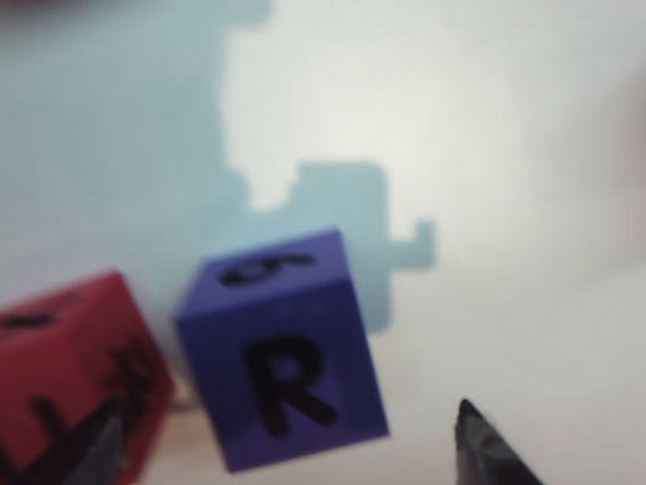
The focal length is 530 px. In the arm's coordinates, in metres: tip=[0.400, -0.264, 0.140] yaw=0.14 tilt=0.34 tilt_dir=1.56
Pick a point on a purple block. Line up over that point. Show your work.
Purple block: pixel (269, 321)
Spot straight below the gripper: (297, 313)
Gap right in the image ≈ -0.007 m
Gap up in the image ≈ -0.003 m
Image right, in the arm's axes = (cos(yaw), sin(yaw)) = (cos(0.14), sin(0.14)) = (0.990, 0.140)
Image up, in the arm's axes = (-sin(yaw), cos(yaw)) = (-0.140, 0.990)
Move = gap right * image right + gap up * image up = -0.007 * (0.990, 0.140) + (-0.003) * (-0.140, 0.990) = (-0.007, -0.004) m
New position = tip + move = (0.400, -0.264) + (-0.007, -0.004) = (0.393, -0.268) m
Distance to move = sqrt((-0.007)^2 + (-0.004)^2) = 0.008 m
Lined up before the move (within 0.02 m)? 0.008 < 0.02, so yes
